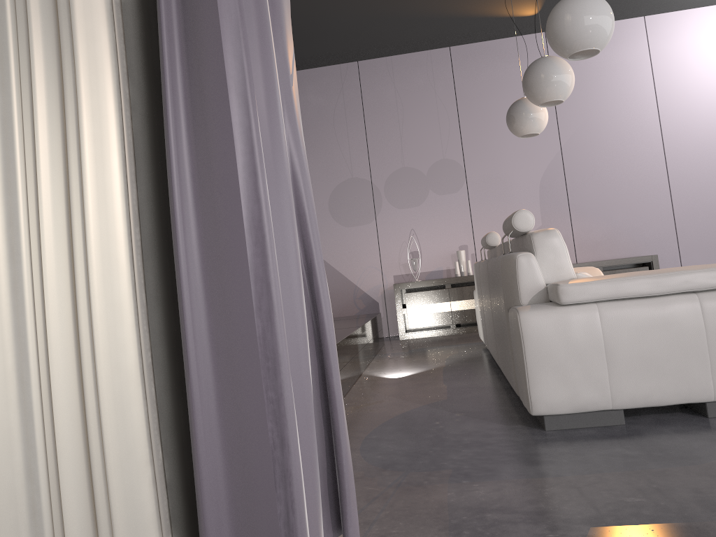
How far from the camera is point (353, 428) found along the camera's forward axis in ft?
8.73

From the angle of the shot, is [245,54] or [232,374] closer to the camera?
[232,374]

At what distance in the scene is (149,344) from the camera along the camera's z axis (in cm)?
91

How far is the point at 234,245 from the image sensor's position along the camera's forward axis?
2.83 ft

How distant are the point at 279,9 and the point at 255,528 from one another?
3.68ft

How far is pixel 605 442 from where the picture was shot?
2.06 metres

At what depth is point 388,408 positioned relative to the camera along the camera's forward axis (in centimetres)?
298

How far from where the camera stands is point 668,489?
1.60 meters

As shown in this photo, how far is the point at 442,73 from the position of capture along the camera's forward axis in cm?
662

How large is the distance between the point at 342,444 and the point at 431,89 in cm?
569

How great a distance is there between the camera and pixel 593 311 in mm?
2255

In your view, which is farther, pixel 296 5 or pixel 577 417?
pixel 296 5

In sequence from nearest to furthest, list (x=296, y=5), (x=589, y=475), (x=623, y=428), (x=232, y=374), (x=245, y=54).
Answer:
1. (x=232, y=374)
2. (x=245, y=54)
3. (x=589, y=475)
4. (x=623, y=428)
5. (x=296, y=5)

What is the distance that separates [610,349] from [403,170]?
4558 mm

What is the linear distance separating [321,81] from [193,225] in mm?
6155

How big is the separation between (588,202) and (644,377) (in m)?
4.44

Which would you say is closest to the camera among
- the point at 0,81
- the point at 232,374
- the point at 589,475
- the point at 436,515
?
the point at 0,81

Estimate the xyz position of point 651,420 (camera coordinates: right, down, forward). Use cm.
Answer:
(107, 67, 226)

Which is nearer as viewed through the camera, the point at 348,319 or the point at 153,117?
the point at 153,117

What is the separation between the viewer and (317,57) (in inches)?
256

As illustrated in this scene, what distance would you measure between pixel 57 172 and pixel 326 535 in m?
1.03

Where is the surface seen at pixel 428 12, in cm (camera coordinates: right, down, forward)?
(65, -207, 571)

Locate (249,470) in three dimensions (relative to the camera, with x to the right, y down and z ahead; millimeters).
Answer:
(-150, 320, 853)
